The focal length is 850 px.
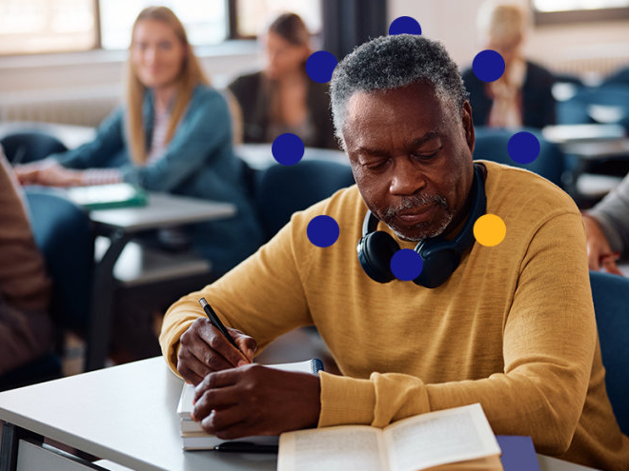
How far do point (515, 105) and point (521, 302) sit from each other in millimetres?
3343

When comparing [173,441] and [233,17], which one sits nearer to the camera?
[173,441]

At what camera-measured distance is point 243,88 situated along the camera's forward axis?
13.7 feet

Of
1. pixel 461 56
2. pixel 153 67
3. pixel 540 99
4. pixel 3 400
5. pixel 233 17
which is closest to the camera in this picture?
pixel 3 400

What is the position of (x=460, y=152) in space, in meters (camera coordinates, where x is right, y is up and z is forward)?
(0.20, 0.11, 1.16)

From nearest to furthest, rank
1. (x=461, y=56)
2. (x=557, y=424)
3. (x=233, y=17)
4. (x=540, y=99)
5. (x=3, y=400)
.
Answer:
(x=557, y=424)
(x=3, y=400)
(x=540, y=99)
(x=233, y=17)
(x=461, y=56)

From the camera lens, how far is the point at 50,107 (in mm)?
5516

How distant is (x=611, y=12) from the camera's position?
28.9 feet

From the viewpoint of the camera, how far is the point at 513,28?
14.3 ft

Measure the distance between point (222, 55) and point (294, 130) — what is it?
252 centimetres

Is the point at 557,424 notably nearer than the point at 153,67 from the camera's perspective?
Yes

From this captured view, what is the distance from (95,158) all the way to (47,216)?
4.01ft

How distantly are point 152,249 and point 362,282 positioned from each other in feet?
6.02

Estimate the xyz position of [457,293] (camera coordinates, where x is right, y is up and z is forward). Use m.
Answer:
(0.20, -0.08, 1.21)

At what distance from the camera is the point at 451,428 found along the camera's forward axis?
936 mm

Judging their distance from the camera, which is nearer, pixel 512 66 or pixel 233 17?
pixel 512 66

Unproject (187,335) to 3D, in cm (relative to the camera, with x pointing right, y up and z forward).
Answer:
(-18, -14, 122)

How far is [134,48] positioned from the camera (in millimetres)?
3191

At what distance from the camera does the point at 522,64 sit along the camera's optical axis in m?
4.42

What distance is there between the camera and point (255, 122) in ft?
13.7

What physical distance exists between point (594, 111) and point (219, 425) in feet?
15.9

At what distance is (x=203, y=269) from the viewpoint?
9.15 ft

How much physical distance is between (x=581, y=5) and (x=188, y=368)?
832 centimetres
